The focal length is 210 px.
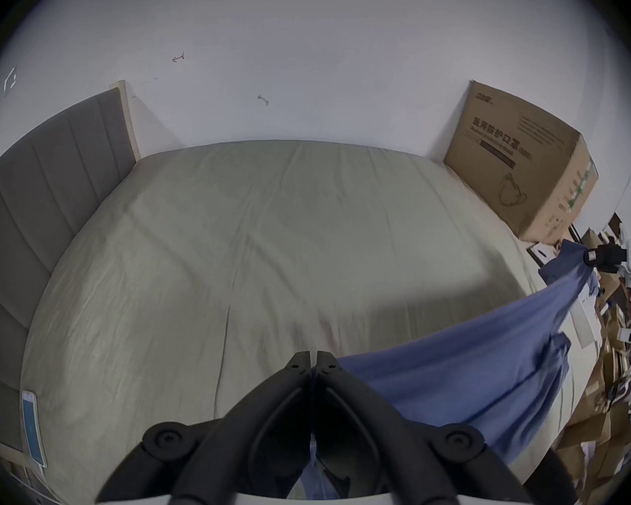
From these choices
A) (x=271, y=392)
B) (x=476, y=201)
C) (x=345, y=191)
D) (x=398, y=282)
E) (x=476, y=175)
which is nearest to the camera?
(x=271, y=392)

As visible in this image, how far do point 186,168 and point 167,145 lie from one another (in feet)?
1.06

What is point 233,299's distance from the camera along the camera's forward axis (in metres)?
0.29

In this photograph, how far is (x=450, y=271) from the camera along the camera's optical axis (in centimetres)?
37.6

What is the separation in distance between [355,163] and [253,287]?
1.843 ft

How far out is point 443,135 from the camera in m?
0.85

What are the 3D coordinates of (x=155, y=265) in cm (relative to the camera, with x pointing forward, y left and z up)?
(30.6, 28.6, -2.0)

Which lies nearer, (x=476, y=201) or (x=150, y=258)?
(x=150, y=258)

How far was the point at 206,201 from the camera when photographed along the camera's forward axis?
44.4 cm

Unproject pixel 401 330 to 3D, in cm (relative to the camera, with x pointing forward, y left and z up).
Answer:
(28.0, -12.7, -11.3)

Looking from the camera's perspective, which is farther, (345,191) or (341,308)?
(345,191)

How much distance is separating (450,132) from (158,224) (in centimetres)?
126.0

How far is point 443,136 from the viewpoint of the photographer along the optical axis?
847 mm

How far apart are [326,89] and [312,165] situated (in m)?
0.38

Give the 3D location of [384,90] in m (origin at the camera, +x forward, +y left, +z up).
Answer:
(0.682, -0.283, 0.679)

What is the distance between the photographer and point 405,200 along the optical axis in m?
0.54

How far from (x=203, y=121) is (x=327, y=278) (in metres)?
0.82

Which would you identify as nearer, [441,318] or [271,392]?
[271,392]

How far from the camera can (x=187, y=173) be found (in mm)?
541

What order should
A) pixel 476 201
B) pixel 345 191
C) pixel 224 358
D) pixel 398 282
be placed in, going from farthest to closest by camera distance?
pixel 476 201, pixel 345 191, pixel 398 282, pixel 224 358

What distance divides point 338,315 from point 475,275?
1.094ft

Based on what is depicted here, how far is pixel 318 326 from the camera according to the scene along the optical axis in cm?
27.4

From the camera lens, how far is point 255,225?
15.70 inches
